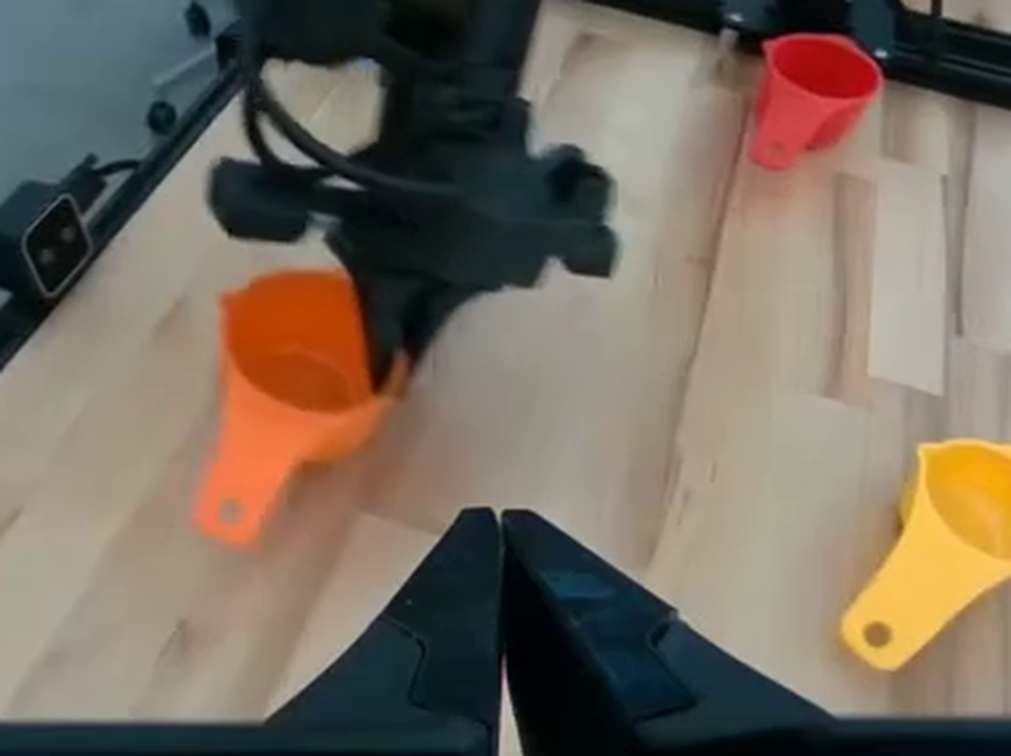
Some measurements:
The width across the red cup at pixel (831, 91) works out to seven centimetres.
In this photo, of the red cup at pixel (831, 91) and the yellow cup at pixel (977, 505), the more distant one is the red cup.
